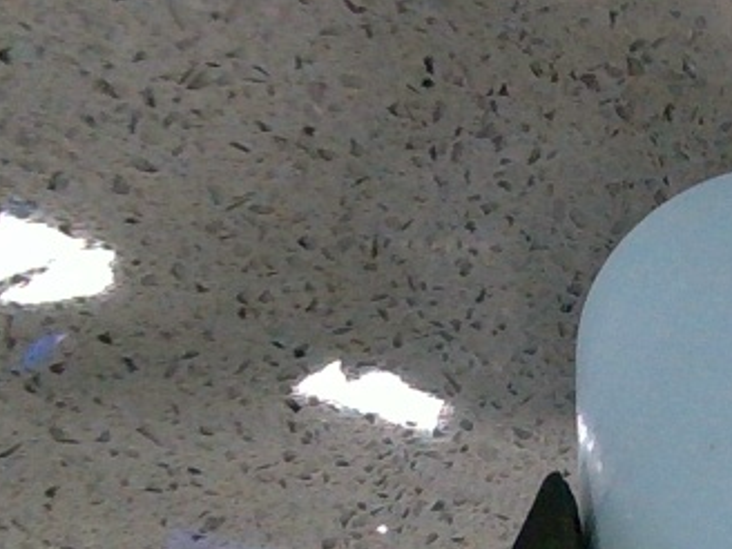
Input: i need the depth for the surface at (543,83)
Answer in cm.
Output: 14.3 cm
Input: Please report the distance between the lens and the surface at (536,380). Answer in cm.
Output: 15.4 cm
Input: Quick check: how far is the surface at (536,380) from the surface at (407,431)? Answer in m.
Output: 0.024 m
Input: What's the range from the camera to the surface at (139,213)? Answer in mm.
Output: 137 mm
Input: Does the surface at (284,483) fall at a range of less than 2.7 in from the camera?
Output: no
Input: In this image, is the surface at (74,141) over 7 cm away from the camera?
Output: yes
